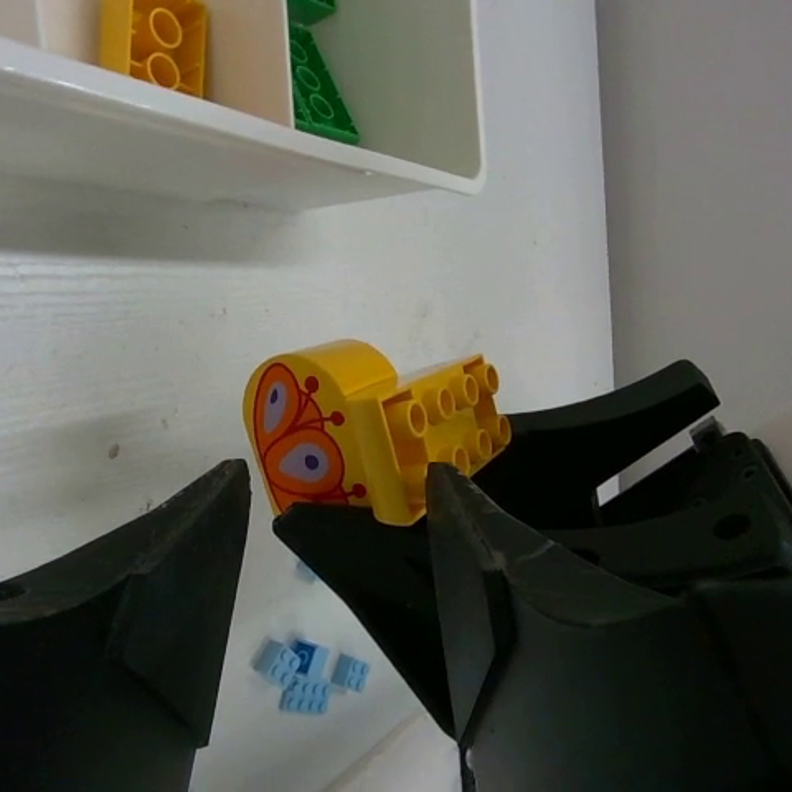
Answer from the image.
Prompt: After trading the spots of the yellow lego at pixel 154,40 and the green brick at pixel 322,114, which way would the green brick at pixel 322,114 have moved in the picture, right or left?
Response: Left.

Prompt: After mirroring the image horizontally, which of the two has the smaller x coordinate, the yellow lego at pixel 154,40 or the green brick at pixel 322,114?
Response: The green brick.

